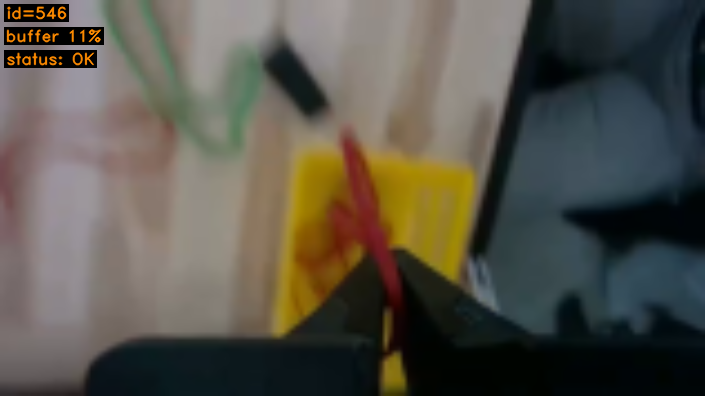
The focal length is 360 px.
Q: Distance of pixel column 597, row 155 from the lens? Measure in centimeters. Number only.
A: 48.7
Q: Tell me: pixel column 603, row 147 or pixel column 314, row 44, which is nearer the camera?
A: pixel column 314, row 44
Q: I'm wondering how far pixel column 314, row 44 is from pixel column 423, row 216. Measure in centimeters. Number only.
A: 13.9
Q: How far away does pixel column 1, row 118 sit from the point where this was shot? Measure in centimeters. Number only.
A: 18.9
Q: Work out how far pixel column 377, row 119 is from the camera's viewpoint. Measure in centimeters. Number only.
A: 25.3
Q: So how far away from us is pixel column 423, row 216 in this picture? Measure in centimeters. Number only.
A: 26.2
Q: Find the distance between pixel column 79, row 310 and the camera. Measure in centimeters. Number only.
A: 22.4
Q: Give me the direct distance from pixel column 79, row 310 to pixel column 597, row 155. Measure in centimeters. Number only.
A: 58.7
